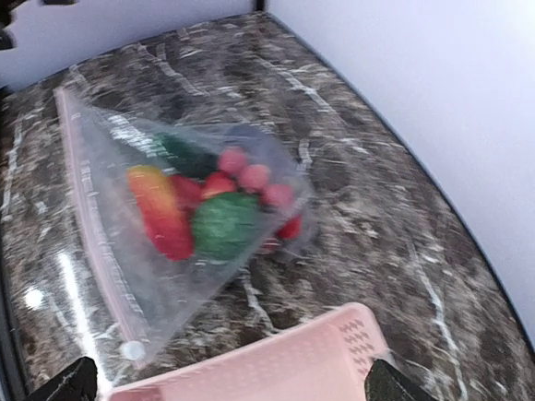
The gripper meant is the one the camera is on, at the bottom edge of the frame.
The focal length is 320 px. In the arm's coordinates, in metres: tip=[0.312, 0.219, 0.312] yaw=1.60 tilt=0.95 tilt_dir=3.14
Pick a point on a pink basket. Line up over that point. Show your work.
Pink basket: at (290, 387)
Going straight down, the gripper lands at: (223, 380)
Error right in the picture ≈ 0.081 m
Error up in the picture ≈ -0.011 m
Picture right, in the arm's axes = (cos(yaw), sin(yaw)) = (cos(1.60), sin(1.60)) = (-0.029, 1.000)
Picture up, in the arm's axes = (-sin(yaw), cos(yaw)) = (-1.000, -0.029)
Move = error right * picture right + error up * picture up = 0.081 * (-0.029, 1.000) + (-0.011) * (-1.000, -0.029) = (0.009, 0.081) m
New position = tip + move = (0.312, 0.219) + (0.009, 0.081) = (0.321, 0.300) m
Distance to move = sqrt(0.009^2 + 0.081^2) = 0.081 m
Lined up already (within 0.02 m)? 0.081 >= 0.02, so no
